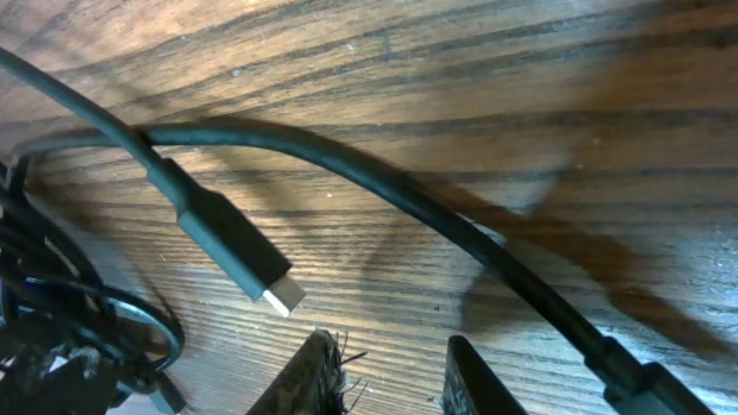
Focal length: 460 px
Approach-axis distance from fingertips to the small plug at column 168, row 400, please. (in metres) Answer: Around 0.087m forward.
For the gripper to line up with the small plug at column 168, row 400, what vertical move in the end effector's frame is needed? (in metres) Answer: You need 0.116m down.
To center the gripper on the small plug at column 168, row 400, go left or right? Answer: It's left for the small plug at column 168, row 400.
